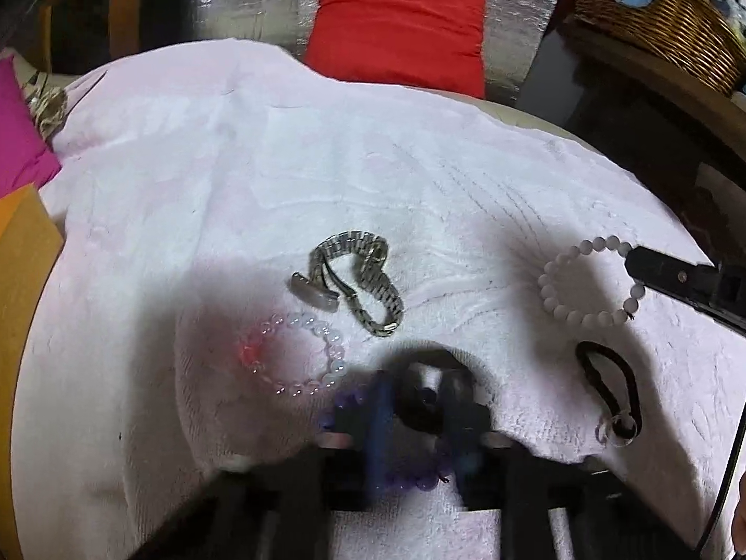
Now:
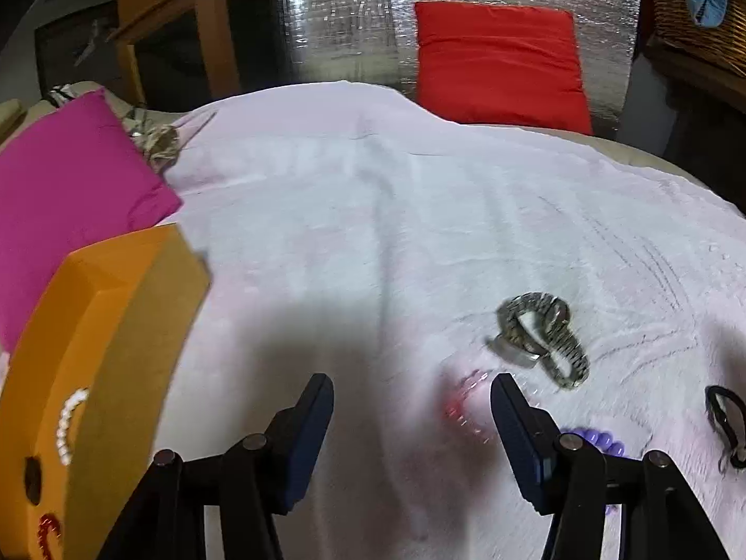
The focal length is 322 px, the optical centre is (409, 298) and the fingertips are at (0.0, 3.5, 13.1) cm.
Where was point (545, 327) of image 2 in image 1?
[361, 267]
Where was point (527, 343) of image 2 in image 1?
[330, 283]
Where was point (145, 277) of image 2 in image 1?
[1, 238]
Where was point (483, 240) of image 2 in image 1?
[316, 183]
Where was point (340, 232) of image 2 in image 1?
[179, 182]
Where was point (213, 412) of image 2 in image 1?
[50, 369]
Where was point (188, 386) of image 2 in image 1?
[37, 345]
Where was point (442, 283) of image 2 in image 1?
[259, 226]
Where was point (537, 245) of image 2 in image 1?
[375, 188]
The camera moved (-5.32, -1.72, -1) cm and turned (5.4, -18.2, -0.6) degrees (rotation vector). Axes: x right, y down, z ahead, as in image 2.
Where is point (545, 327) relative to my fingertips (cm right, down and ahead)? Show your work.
Match in image 1: (361, 267)
Lens distortion: too large to triangulate
Depth by eye ≈ 17.8 cm
Right of the camera ≈ 8.0 cm
Down from the camera ≈ 1.7 cm
From the fingertips = (right, down, depth) − fingertips = (8.0, 1.7, 17.8) − (0.0, 3.5, 13.1) = (8.0, -1.8, 4.7) cm
Between the fingers? no
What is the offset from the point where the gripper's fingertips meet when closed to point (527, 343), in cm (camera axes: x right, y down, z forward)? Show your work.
Match in image 1: (330, 283)
Lens distortion: too large to triangulate
Depth by eye ≈ 16.8 cm
Right of the camera ≈ 6.5 cm
Down from the camera ≈ 2.5 cm
From the fingertips = (right, down, depth) − fingertips = (6.5, 2.5, 16.8) − (0.0, 3.5, 13.1) = (6.5, -1.0, 3.7) cm
Between the fingers? no
